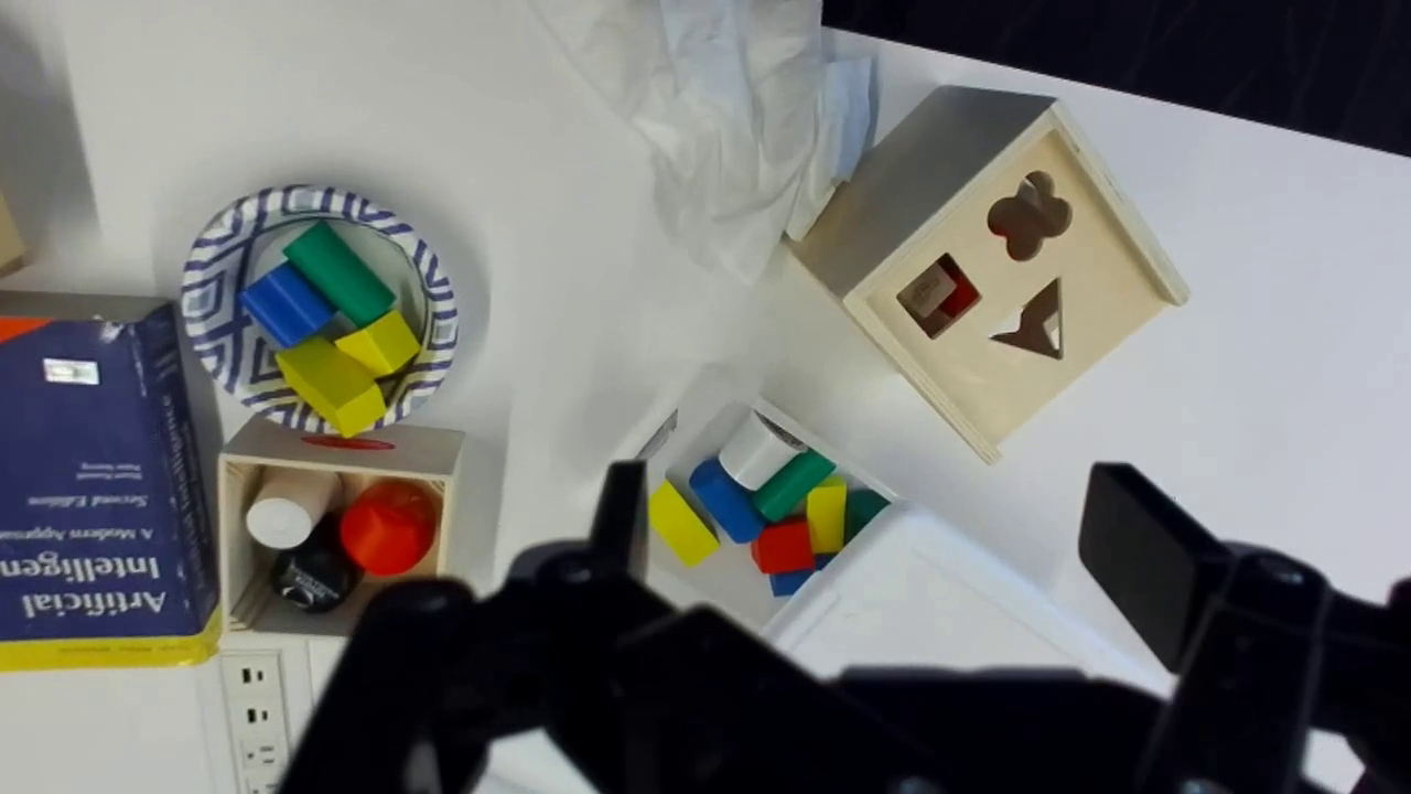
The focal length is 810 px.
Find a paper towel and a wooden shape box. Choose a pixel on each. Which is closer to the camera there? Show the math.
Paper towel: at (728, 133), depth ≈ 49.2 cm
Wooden shape box: at (998, 291), depth ≈ 43.6 cm
Compare the depths: 43.6 < 49.2
Closer: wooden shape box
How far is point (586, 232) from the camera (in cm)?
50.7
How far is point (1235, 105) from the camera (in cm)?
146.1
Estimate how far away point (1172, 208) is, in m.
0.559
